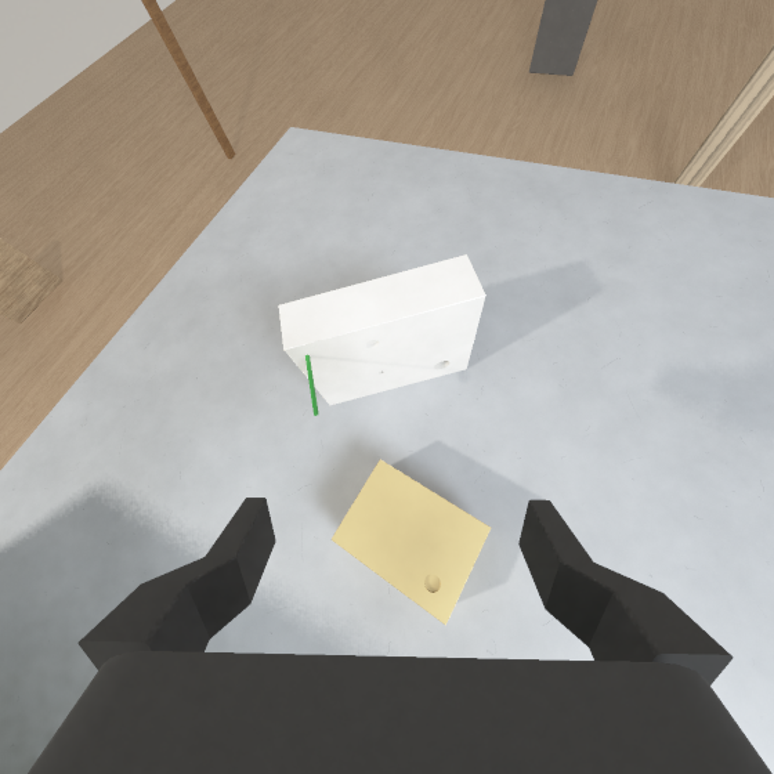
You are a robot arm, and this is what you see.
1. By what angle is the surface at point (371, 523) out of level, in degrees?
0
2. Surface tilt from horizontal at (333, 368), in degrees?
90
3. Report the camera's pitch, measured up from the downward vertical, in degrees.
24
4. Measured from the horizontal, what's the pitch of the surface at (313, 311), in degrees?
0
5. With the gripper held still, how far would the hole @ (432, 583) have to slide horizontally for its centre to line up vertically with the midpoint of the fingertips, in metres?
0.05
